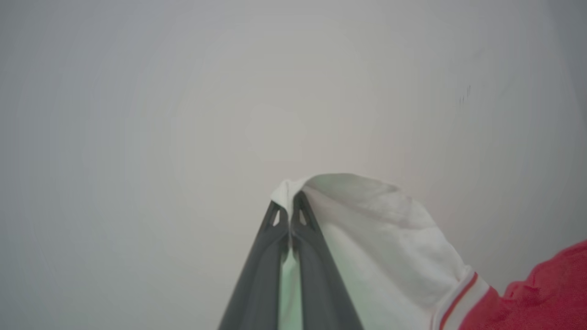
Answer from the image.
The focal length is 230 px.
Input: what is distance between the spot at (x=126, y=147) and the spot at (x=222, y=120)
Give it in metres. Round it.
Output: The distance of the spot at (x=126, y=147) from the spot at (x=222, y=120) is about 0.14 m.
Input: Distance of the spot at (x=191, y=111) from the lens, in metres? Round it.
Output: The spot at (x=191, y=111) sits 0.32 m from the camera.
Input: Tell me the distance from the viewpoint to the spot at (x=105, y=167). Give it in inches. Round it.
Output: The distance between the lens and the spot at (x=105, y=167) is 13 in.
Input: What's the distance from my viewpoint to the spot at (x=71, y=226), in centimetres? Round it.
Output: The camera sees the spot at (x=71, y=226) at a depth of 32 cm.
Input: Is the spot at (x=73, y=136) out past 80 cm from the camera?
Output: No.
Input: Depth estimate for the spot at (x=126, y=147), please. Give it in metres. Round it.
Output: The range from the camera to the spot at (x=126, y=147) is 0.32 m.
